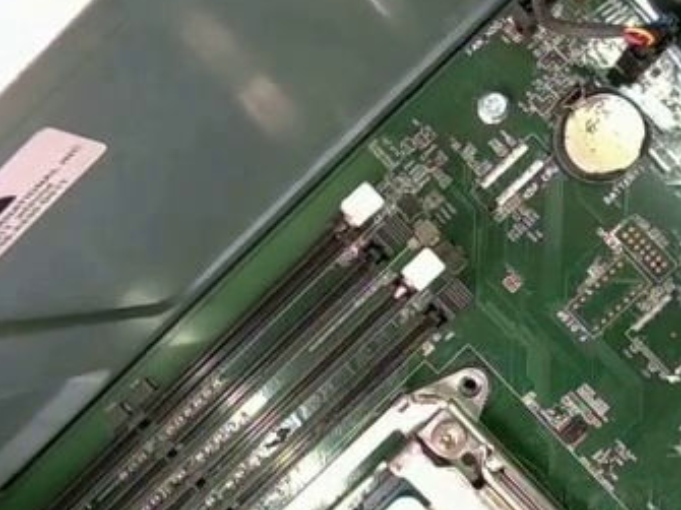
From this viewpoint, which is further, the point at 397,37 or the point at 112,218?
the point at 397,37

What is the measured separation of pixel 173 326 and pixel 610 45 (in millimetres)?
130

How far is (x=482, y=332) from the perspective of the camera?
7.83 inches

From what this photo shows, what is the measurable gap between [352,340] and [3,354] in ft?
0.278

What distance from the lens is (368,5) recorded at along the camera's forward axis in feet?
0.452

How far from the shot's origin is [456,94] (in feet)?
0.659

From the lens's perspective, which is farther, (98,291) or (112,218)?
(98,291)

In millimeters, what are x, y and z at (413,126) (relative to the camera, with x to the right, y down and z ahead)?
(19, -32, 202)

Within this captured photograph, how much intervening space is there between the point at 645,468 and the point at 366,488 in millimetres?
70

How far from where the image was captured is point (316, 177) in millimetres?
202

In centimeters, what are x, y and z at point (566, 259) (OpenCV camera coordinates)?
(5.6, 0.1, 19.6)

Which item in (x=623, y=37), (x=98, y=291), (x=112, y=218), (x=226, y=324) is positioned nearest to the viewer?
(x=112, y=218)

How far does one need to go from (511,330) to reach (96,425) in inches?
4.27

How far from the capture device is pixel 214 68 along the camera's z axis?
0.111 metres

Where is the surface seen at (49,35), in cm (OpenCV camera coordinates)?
(-2.0, -1.5, 5.8)

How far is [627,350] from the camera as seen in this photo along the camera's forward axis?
0.194 m

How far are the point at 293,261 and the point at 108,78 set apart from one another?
115 mm

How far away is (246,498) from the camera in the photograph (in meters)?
0.205

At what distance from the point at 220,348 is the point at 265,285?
0.064 feet

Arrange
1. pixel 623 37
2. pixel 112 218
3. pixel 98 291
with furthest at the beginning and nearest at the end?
pixel 623 37
pixel 98 291
pixel 112 218

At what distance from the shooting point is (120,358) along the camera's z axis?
20.6 cm

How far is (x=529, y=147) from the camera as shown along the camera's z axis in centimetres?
19.8

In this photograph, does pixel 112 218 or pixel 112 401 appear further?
pixel 112 401
